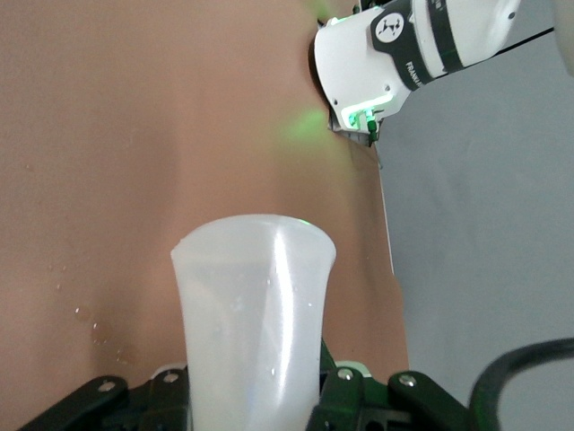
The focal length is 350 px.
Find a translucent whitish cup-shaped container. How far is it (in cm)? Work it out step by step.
Location: (252, 273)
Opposite edges: (184, 322), (321, 322)
Size in pixels = 321 - 184 = 137 px
Real size ≈ 4.9 cm
Depth = focal length · real size / size in pixels = 350 · 4.9 / 137 = 12.5 cm
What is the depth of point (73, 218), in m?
0.220
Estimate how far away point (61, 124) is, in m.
0.221
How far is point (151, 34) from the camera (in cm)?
28.8
